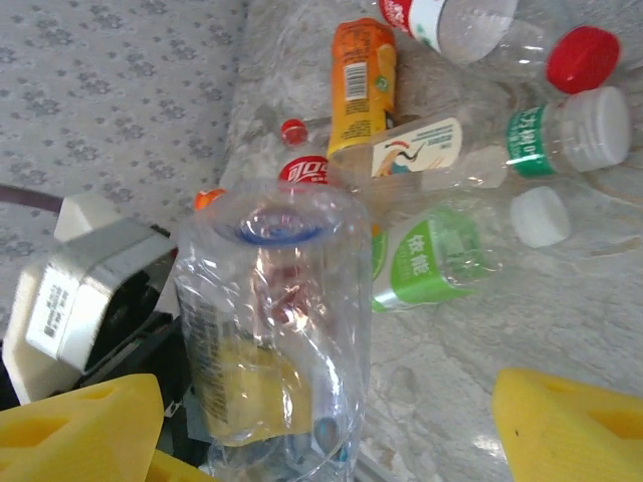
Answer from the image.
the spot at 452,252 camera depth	23.9cm
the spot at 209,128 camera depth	77.5cm
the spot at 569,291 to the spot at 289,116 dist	42.1cm
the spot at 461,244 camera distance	23.7cm
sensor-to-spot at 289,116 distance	54.5cm
